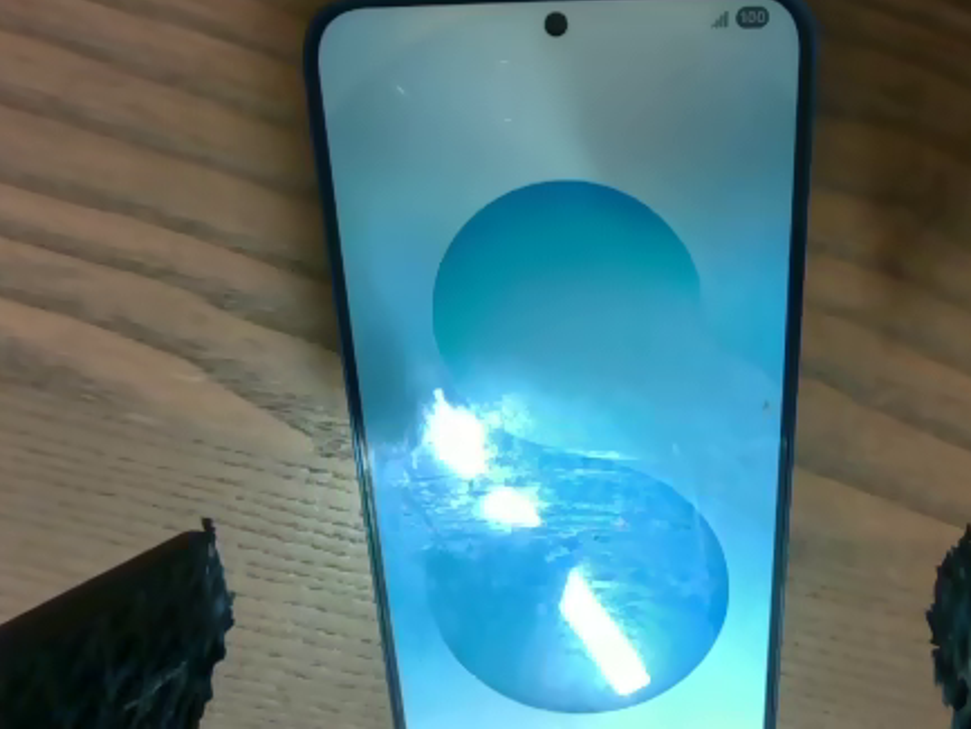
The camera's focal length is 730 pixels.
Q1. How far across, left or right, is the phone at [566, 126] from the jaws (inches)?
A1. left by 0.1 in

Q2. how much up/down does the arm need to go, in the tool frame, to face the phone straight on
I need it in inches.
A2. up by 2.0 in

Q3. In the direction the gripper is pointing, how far off is the phone (inches)?
A3. 1.6 in

